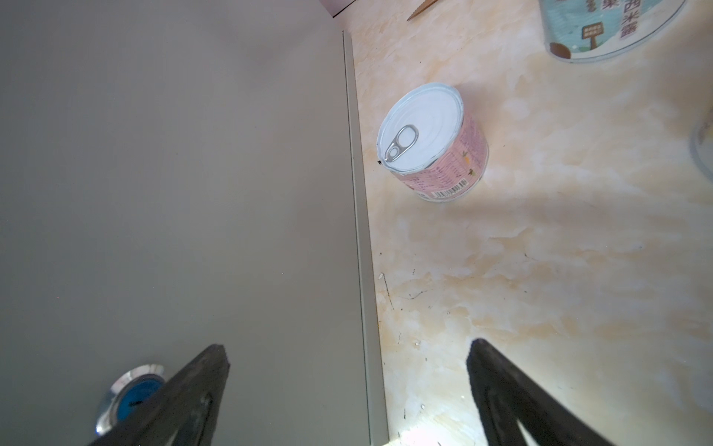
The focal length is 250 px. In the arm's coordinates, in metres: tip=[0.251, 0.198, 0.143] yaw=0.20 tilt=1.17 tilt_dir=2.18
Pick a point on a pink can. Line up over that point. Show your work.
Pink can: at (432, 144)
Going straight down, the gripper lands at: (467, 361)
Offset right in the picture: about 0.029 m (measured in the arm's xy plane; from this camera angle, the point appears left of the landing spot)
Offset up in the picture: about 0.130 m
Picture right, in the arm's axes = (cos(yaw), sin(yaw)) = (cos(0.20), sin(0.20)) = (0.980, 0.199)
Picture up, in the arm's axes = (-sin(yaw), cos(yaw)) = (-0.199, 0.980)
Move = offset right * picture right + offset up * picture up = 0.029 * (0.980, 0.199) + 0.130 * (-0.199, 0.980) = (0.003, 0.133) m
Target = tip + move = (0.251, 0.198) + (0.003, 0.133) = (0.254, 0.331) m
Length of the move = sqrt(0.003^2 + 0.133^2) = 0.133 m
Lined up before the move (within 0.02 m)? 0.133 >= 0.02, so no
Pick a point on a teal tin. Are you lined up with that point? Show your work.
Teal tin: at (592, 30)
Going straight down, the gripper lands at: (467, 361)
Offset right in the picture: about 0.139 m
Offset up in the picture: about 0.178 m
Picture right, in the arm's axes = (cos(yaw), sin(yaw)) = (cos(0.20), sin(0.20)) = (0.980, 0.199)
Picture up, in the arm's axes = (-sin(yaw), cos(yaw)) = (-0.199, 0.980)
Move = offset right * picture right + offset up * picture up = 0.139 * (0.980, 0.199) + 0.178 * (-0.199, 0.980) = (0.101, 0.202) m
Target = tip + move = (0.251, 0.198) + (0.101, 0.202) = (0.352, 0.400) m
Length of the move = sqrt(0.101^2 + 0.202^2) = 0.226 m
Lined up (within 0.02 m)? 0.226 >= 0.02, so no
